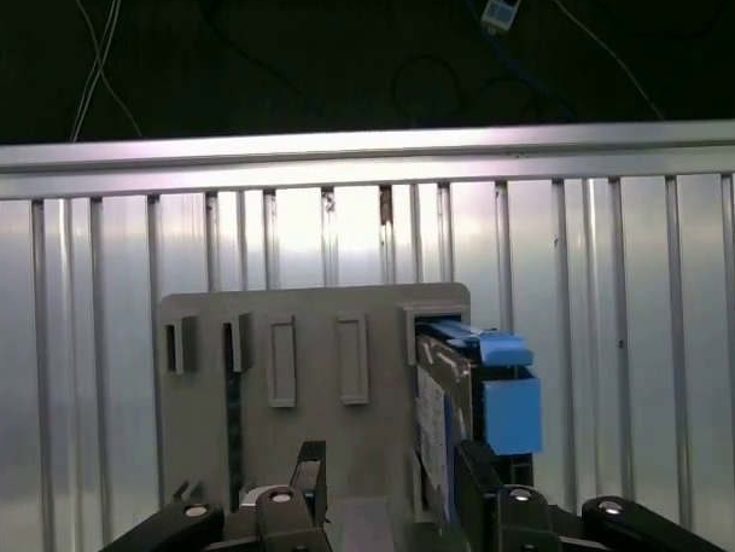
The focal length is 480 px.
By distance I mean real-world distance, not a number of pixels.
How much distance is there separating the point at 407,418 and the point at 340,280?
0.333 ft

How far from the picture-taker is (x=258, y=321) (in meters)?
0.32

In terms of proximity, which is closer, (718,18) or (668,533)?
(668,533)

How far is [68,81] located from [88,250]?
1075 millimetres

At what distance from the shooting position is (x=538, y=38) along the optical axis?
3.807ft

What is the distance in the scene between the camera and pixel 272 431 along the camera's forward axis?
0.32m

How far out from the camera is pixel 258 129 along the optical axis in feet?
3.75

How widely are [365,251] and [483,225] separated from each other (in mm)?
83

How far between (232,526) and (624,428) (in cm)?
30.9

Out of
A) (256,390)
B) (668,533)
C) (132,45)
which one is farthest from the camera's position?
(132,45)

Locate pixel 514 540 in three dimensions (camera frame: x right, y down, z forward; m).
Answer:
(0.029, 0.051, 0.092)

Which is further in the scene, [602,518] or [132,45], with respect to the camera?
[132,45]

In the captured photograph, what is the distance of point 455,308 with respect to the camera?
0.29 meters

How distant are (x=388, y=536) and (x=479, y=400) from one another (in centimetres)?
14.8

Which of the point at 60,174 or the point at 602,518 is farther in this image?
the point at 60,174

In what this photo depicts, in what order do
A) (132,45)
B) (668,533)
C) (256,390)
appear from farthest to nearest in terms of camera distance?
1. (132,45)
2. (256,390)
3. (668,533)

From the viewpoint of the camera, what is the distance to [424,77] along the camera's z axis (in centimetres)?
115.0

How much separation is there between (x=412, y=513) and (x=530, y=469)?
0.17 metres

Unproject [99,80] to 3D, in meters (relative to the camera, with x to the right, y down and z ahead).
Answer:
(-0.648, -0.473, 1.140)

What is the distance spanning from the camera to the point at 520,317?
33.0 cm

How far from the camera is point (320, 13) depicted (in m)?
1.14

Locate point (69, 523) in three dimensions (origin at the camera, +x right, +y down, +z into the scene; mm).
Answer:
(-203, 169, 320)

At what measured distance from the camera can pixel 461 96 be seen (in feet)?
3.79
